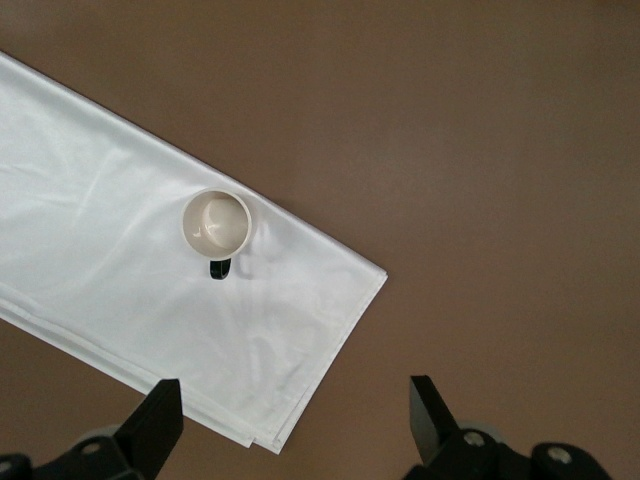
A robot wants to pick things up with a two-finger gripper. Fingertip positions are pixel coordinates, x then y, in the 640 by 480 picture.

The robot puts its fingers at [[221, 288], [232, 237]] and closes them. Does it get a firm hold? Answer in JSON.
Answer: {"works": true}

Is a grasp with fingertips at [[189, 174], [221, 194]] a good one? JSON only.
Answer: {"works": false, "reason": "off_balance"}

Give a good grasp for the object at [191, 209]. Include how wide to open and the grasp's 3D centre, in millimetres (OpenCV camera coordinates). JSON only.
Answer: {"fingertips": [[189, 262], [207, 231]], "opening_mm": 52, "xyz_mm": [-179, 8, 558]}

